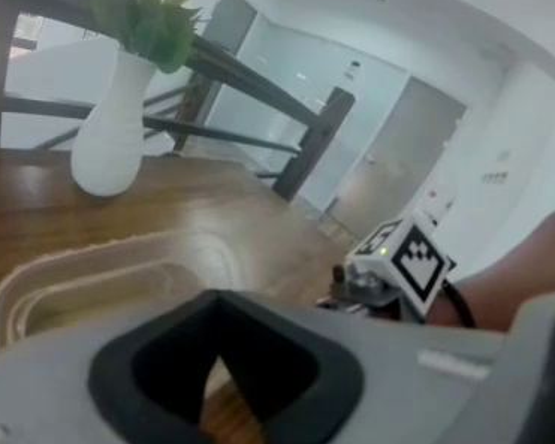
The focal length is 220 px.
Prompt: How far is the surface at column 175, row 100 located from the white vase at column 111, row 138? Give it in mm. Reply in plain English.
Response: That's roughly 2312mm.

